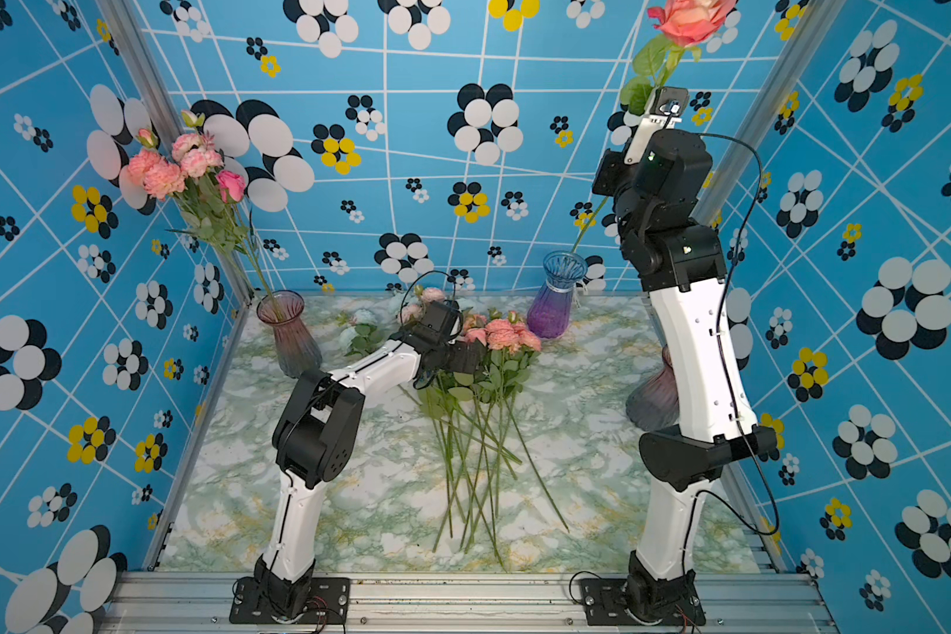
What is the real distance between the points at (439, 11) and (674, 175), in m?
0.549
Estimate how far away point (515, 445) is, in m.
0.935
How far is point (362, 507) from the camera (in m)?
0.860
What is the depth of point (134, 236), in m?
0.822
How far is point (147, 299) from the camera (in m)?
0.849
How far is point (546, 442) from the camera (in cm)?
94.5
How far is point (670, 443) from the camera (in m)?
0.519
